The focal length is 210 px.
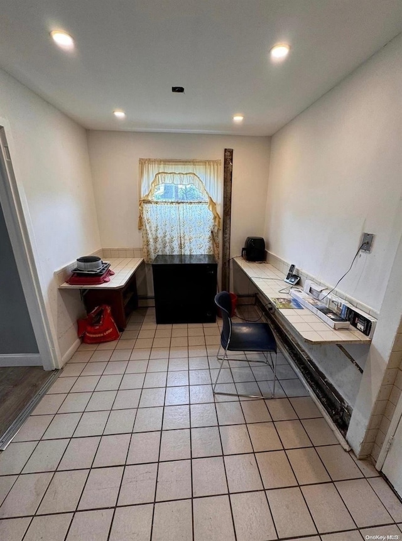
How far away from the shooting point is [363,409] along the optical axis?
1.24 meters

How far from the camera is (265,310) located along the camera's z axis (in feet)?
9.47

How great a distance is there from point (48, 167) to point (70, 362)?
1871mm

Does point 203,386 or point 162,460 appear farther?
point 203,386

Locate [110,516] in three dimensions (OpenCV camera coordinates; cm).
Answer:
(-45, 122, 104)

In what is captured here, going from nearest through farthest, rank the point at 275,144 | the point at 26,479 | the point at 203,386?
1. the point at 26,479
2. the point at 203,386
3. the point at 275,144

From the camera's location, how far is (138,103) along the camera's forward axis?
1920mm

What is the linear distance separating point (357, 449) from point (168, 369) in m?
1.47

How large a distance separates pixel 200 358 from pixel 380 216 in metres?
1.86

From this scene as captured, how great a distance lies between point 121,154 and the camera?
9.00ft

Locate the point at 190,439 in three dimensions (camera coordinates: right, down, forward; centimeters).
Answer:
(-7, 112, 139)

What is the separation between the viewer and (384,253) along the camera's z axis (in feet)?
3.89

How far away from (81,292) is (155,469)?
192 cm

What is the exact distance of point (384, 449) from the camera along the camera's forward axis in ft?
3.92

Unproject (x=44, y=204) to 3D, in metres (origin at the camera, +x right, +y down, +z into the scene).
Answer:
(-1.37, -0.58, 1.84)

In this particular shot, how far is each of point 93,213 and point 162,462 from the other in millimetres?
2759

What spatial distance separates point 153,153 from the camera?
2.77m

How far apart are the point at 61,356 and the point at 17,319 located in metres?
0.52

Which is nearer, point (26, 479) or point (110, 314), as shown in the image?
point (26, 479)

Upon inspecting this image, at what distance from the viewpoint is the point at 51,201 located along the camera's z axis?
6.38 feet

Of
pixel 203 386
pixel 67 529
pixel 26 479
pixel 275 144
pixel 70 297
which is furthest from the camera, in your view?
pixel 275 144

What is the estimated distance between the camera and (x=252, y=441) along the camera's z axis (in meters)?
1.38

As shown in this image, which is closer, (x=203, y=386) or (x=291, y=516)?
(x=291, y=516)
